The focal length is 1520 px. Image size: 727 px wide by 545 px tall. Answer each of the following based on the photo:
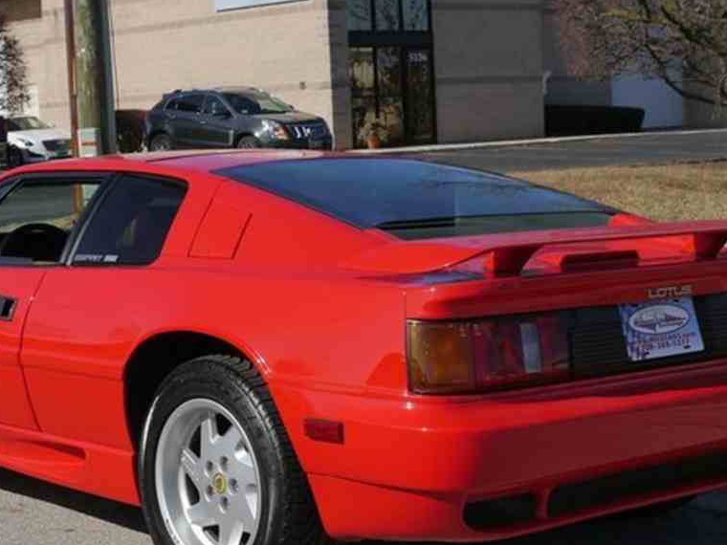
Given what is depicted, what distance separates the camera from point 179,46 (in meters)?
46.9

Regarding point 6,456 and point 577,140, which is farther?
point 577,140

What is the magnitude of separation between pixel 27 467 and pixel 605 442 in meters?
2.28

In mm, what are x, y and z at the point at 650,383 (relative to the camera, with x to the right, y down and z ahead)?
(866, 336, 4653)

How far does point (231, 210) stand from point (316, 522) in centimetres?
113

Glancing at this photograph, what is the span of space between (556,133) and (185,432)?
153 ft

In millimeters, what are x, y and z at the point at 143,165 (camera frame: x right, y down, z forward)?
(-808, -393, 5583)

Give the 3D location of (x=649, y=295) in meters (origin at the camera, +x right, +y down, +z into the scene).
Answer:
(0.87, 0.07, 4.72)

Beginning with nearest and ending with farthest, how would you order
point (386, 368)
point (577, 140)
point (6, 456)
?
point (386, 368) < point (6, 456) < point (577, 140)

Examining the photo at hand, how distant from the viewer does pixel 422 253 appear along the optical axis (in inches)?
183

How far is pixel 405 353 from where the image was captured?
4.34 meters

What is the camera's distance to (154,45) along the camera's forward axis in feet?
156

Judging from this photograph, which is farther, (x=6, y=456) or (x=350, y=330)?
(x=6, y=456)

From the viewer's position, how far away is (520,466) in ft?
14.2

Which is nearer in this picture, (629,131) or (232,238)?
(232,238)

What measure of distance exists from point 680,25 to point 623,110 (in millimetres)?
32460

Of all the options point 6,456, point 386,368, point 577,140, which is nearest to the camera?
point 386,368

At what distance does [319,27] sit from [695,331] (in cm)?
3875

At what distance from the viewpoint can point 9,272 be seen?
226 inches

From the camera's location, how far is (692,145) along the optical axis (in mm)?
37370

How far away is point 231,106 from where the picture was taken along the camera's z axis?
32.6 metres

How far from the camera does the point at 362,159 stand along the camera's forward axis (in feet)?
19.6

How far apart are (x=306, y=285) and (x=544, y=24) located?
154ft
